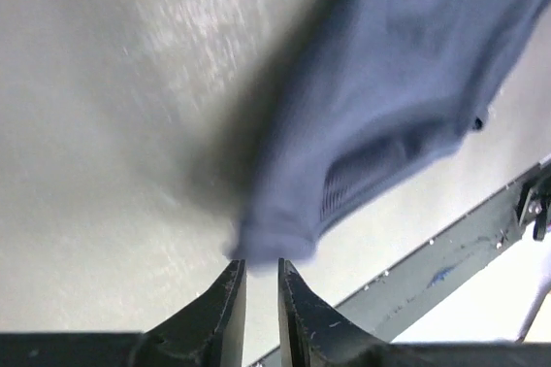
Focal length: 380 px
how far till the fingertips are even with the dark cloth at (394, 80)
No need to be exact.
Around 99 millimetres.
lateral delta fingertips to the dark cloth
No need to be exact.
Right by 68 millimetres.
